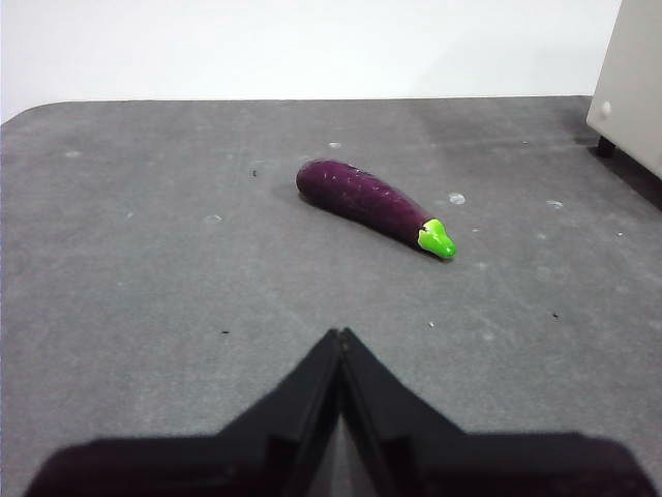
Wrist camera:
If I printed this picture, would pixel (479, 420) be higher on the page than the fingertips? No.
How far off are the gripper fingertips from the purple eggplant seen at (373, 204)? 280 millimetres.
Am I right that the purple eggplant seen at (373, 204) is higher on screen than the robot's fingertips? Yes.
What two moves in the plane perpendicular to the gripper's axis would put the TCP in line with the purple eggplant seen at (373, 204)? Right 29 millimetres and down 32 millimetres.
